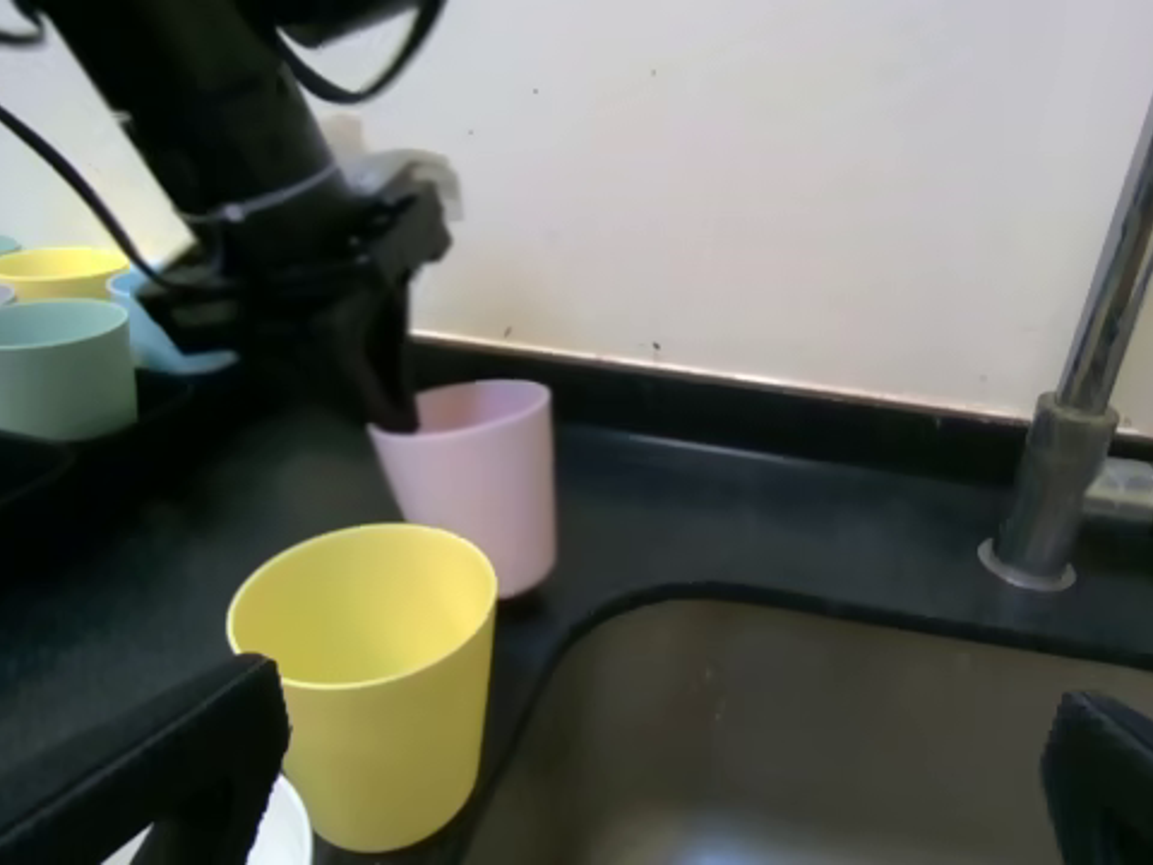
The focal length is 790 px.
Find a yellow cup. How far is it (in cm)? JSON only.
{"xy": [366, 609], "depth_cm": 27.6}
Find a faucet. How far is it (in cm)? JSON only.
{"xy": [1077, 484], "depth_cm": 38.7}
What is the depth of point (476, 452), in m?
0.314
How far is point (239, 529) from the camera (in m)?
0.406
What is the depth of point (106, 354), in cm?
41.1
